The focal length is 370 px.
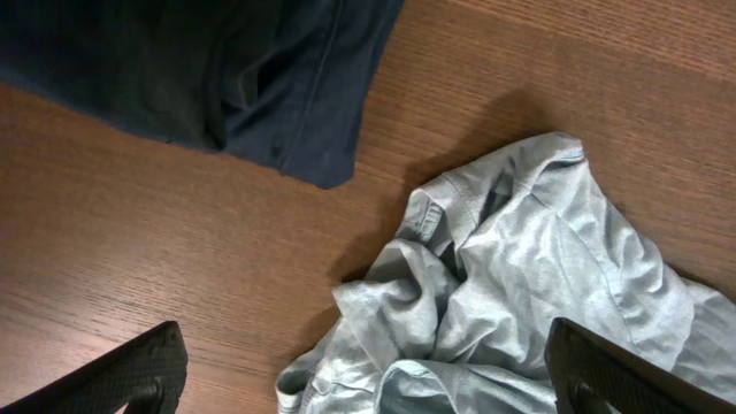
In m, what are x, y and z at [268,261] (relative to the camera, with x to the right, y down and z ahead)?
(-0.066, 0.035, 0.244)

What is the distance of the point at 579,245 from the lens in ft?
0.766

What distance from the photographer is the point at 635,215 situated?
0.230m

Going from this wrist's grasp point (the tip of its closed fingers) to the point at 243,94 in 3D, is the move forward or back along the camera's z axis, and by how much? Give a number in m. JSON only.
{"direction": "forward", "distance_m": 0.064}

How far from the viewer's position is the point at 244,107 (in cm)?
16.5

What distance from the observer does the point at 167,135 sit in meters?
0.168

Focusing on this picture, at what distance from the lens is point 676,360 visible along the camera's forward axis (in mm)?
254

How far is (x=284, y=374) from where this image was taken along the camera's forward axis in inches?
10.33

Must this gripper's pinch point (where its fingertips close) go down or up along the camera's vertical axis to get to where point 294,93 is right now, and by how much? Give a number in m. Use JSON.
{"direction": "up", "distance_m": 0.086}

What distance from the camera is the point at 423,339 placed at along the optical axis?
0.246m

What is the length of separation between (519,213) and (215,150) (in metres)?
0.174

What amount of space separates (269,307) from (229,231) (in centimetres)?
5.9

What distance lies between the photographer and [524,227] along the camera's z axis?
0.754ft

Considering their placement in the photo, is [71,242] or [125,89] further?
[71,242]

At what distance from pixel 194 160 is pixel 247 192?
0.037m

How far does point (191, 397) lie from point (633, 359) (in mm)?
294

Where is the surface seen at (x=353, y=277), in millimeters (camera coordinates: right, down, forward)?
(-10, 46, 246)

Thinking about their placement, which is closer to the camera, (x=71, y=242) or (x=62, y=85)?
(x=62, y=85)

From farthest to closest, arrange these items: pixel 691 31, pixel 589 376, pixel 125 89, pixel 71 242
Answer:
pixel 71 242 > pixel 691 31 > pixel 125 89 > pixel 589 376

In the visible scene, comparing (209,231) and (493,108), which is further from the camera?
(209,231)

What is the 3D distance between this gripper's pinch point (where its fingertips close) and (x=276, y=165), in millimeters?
119

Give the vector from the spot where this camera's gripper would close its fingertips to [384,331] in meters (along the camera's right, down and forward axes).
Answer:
(0.011, 0.048, 0.150)

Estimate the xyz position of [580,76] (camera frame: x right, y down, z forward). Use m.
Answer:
(0.120, -0.075, 0.210)

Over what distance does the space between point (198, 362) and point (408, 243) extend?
17.5 cm

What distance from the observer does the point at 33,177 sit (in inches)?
9.23

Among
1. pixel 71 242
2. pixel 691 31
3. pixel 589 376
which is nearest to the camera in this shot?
pixel 589 376

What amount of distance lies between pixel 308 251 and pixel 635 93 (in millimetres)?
215
